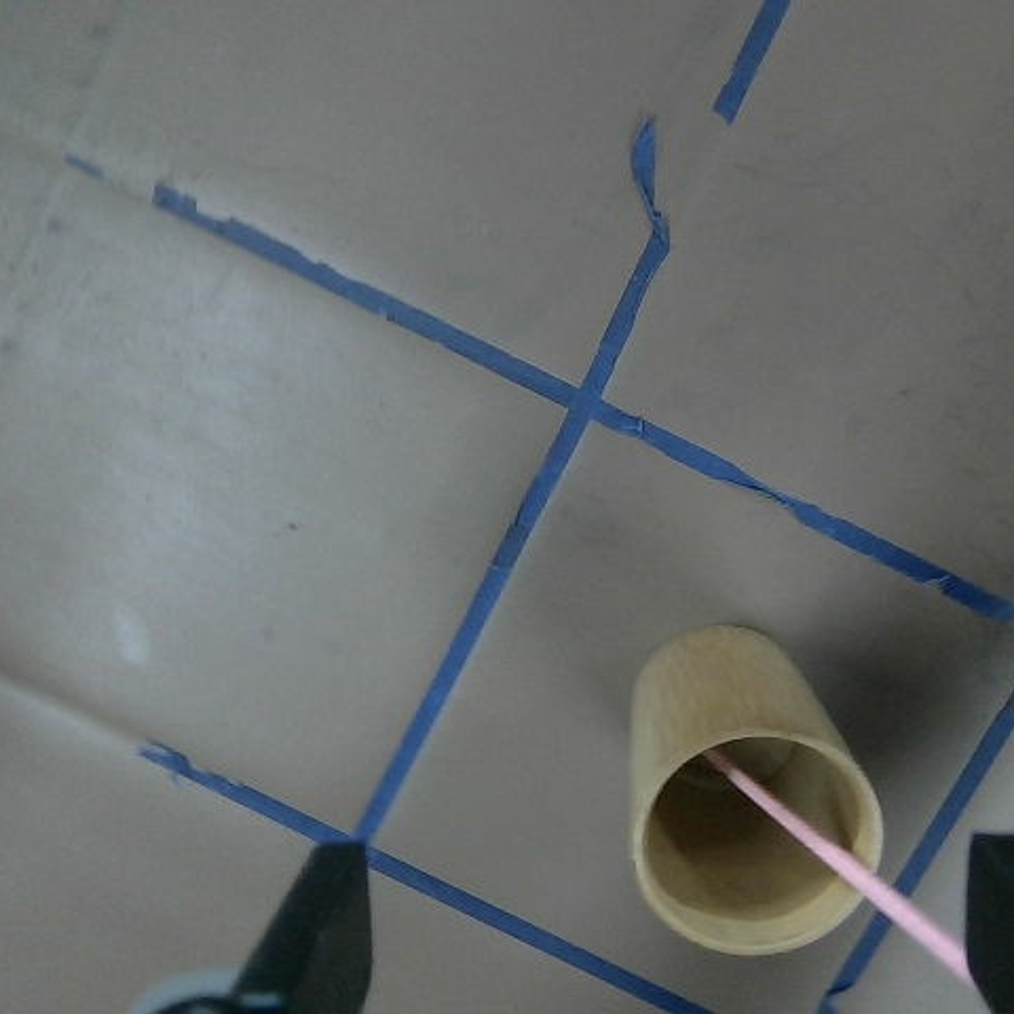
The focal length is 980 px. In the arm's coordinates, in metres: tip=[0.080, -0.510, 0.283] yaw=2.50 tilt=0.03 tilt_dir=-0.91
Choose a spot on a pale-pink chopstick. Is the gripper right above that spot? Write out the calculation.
Pale-pink chopstick: pixel (841, 860)
Going straight down, the gripper lands at: (638, 582)
Offset right in the image ≈ 0.065 m
Offset up in the image ≈ -0.075 m
Image right, in the arm's axes = (cos(yaw), sin(yaw)) = (cos(2.50), sin(2.50)) = (-0.801, 0.598)
Image up, in the arm's axes = (-sin(yaw), cos(yaw)) = (-0.598, -0.801)
Move = offset right × image right + offset up × image up = 0.065 × (-0.801, 0.598) + (-0.075) × (-0.598, -0.801) = (-0.007, 0.099) m
New position = tip + move = (0.080, -0.510) + (-0.007, 0.099) = (0.073, -0.411) m
Distance to move = √((-0.007)² + 0.099²) = 0.099 m
Lined up (within 0.02 m)? 0.099 ≥ 0.02, so no
